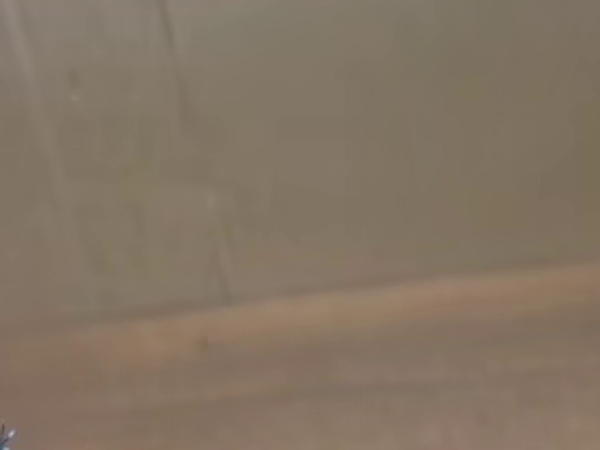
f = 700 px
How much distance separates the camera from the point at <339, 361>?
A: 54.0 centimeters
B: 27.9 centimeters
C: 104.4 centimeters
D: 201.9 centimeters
A
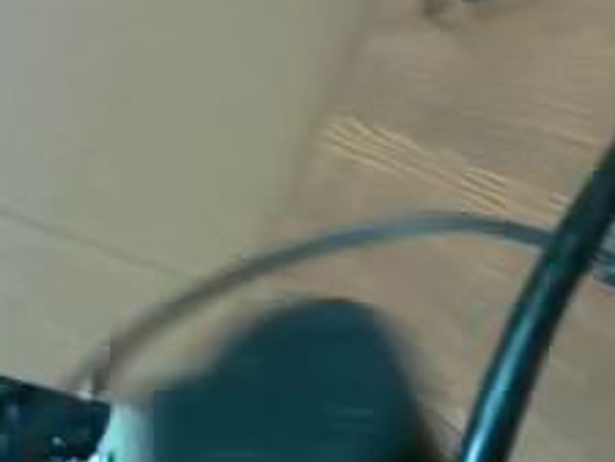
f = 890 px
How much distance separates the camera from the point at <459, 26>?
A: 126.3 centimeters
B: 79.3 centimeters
B
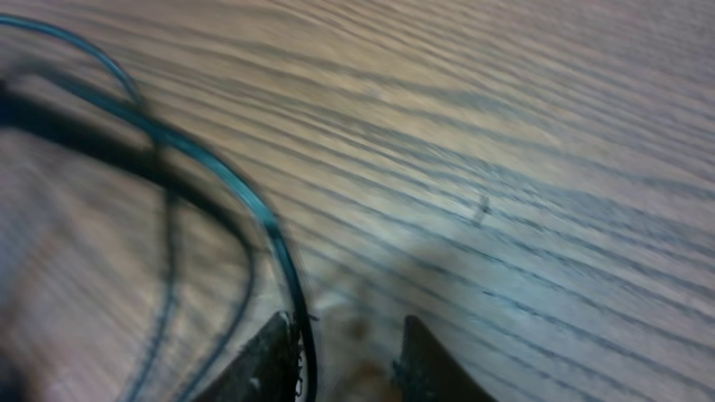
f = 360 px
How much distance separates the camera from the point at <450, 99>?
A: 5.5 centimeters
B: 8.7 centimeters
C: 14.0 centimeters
C
